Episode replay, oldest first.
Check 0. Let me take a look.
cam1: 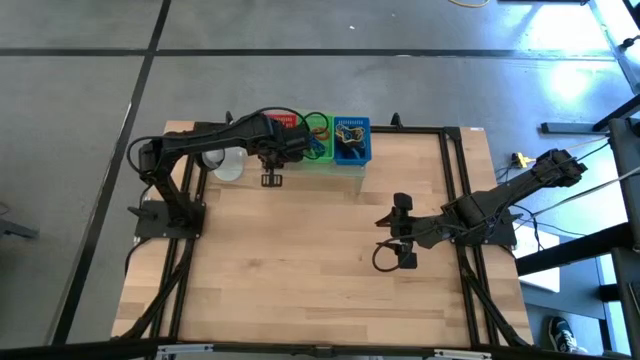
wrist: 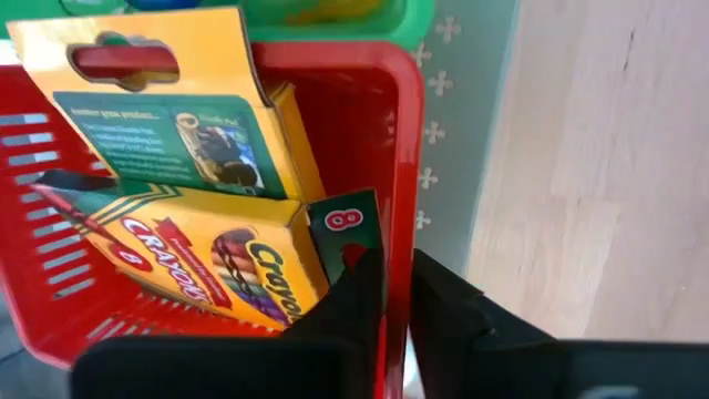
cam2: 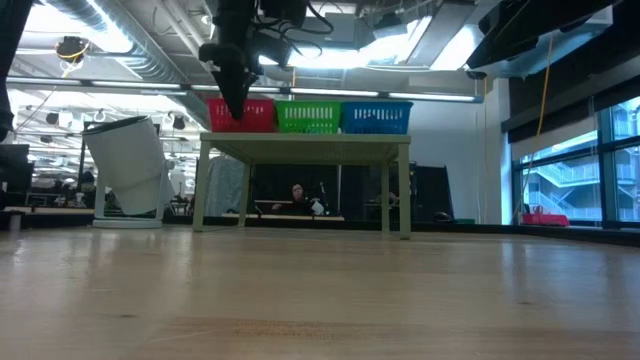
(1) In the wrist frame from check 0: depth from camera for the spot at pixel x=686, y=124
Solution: It's about 217 millimetres away.
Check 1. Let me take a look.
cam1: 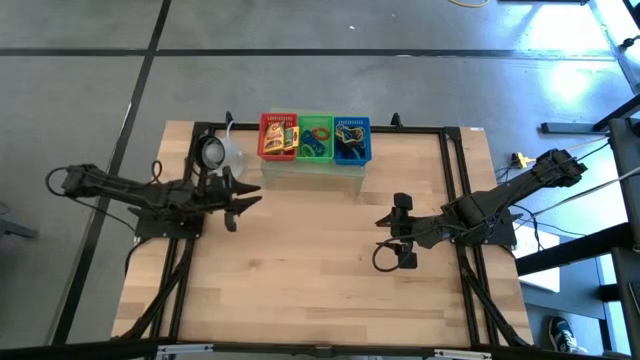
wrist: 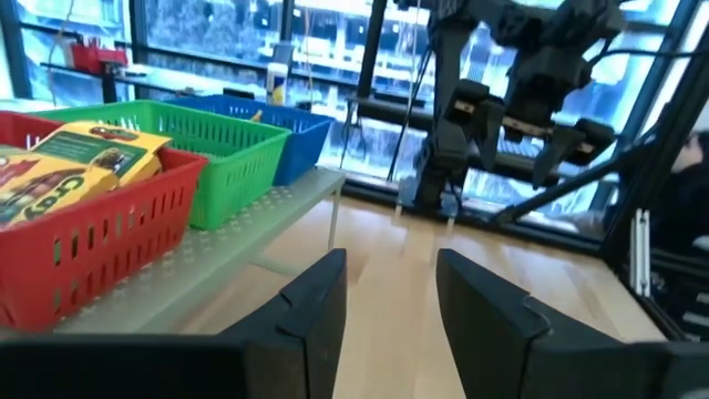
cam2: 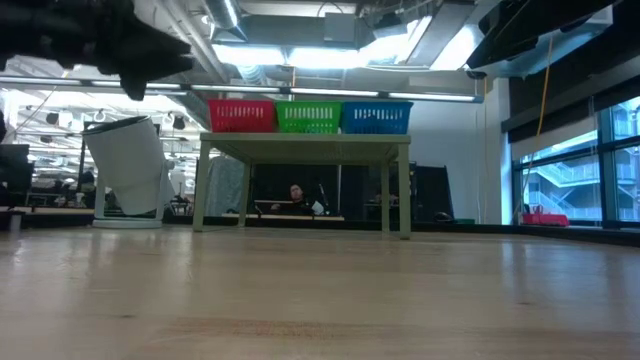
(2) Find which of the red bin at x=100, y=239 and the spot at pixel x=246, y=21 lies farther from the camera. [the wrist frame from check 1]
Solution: The spot at pixel x=246, y=21 lies farther out.
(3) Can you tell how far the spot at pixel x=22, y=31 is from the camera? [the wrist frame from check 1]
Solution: It's about 3627 millimetres away.
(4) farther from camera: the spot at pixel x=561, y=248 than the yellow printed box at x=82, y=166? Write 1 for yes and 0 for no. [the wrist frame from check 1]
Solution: 1
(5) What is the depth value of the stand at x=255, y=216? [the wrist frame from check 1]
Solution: About 283 millimetres.
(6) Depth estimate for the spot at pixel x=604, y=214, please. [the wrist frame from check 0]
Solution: The camera is 247 millimetres from the spot at pixel x=604, y=214.
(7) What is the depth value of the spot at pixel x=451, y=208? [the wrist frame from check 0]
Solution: I'd estimate 281 millimetres.
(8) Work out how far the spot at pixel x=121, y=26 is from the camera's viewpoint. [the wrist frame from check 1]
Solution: The spot at pixel x=121, y=26 sits about 3493 millimetres away.
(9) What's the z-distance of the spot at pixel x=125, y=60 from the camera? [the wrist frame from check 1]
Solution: The depth is 2333 millimetres.
